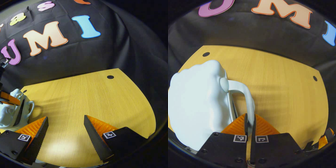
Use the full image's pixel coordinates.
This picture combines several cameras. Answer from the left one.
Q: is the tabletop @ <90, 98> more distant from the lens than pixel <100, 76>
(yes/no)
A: no
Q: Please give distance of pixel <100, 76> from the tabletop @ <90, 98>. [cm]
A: 27 centimetres
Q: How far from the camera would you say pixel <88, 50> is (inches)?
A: 22 inches
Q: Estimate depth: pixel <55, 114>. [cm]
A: 34 centimetres
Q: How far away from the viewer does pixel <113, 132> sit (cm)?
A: 8 centimetres
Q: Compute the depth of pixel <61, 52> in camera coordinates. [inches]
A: 21 inches
